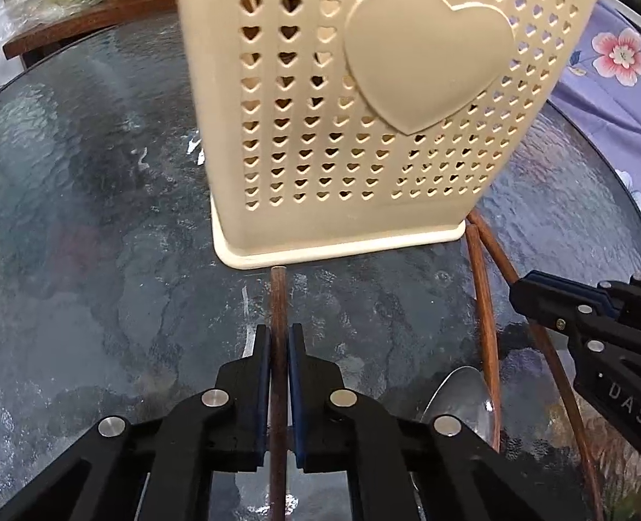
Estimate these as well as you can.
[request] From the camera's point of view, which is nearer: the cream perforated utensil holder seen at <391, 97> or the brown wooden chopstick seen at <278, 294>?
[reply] the cream perforated utensil holder
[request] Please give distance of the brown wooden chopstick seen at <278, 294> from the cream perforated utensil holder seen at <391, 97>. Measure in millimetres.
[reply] 87 mm
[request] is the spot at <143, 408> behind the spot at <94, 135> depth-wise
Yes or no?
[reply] no
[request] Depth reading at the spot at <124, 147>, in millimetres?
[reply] 184 mm
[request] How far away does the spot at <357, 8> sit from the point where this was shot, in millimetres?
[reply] 61 mm
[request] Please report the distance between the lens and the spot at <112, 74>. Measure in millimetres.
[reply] 241 mm
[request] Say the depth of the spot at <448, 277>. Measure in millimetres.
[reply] 162 mm
